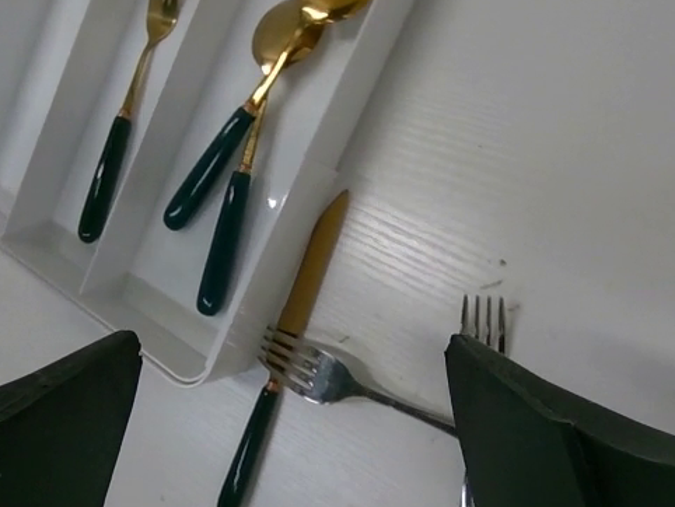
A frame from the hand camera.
- lens-to-spot at pixel 261,341 distance: 0.306 meters
- depth at the spot at pixel 6,287: 0.398 meters
- camera depth of the spot at pixel 496,27: 0.268 meters
